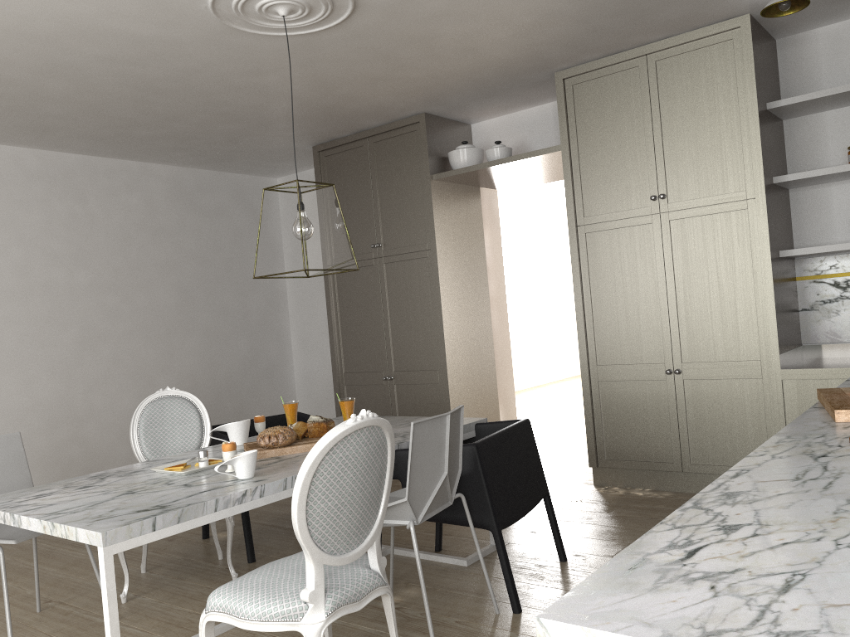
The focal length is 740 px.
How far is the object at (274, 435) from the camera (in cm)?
280.7
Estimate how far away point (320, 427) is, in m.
2.910
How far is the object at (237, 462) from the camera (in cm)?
237.1
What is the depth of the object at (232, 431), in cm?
309.4
